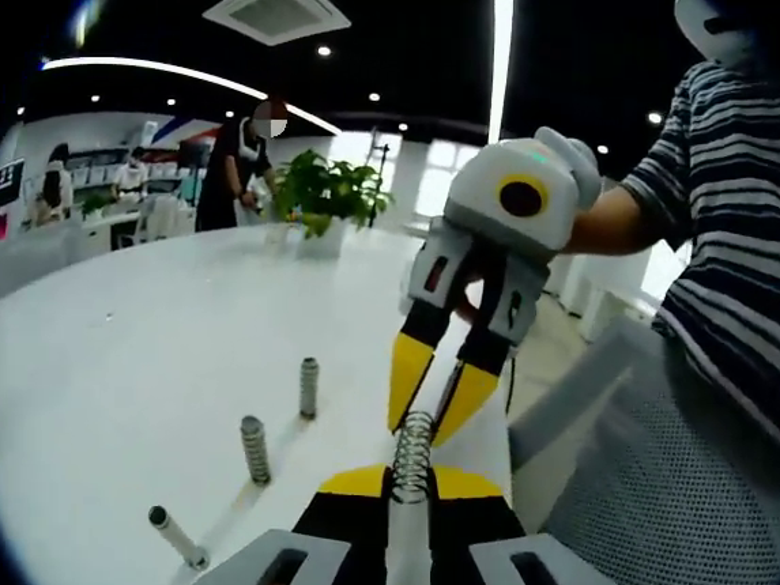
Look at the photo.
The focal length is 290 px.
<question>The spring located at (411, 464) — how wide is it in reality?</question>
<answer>1.6 cm</answer>
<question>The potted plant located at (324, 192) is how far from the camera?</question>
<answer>74.2 cm</answer>
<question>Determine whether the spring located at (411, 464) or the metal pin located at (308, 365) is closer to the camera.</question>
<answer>the spring</answer>
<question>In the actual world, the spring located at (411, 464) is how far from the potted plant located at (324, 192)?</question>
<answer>82.4 cm</answer>
